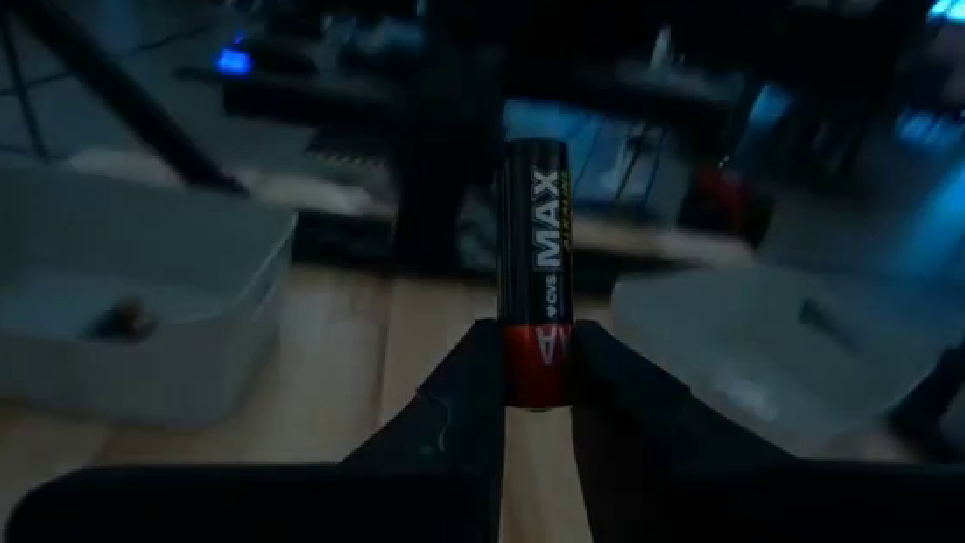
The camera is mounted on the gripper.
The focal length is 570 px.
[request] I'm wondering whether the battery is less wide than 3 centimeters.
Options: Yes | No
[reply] Yes
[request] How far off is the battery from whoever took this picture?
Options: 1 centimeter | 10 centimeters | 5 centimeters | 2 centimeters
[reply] 10 centimeters
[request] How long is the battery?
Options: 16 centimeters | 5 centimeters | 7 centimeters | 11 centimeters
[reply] 5 centimeters
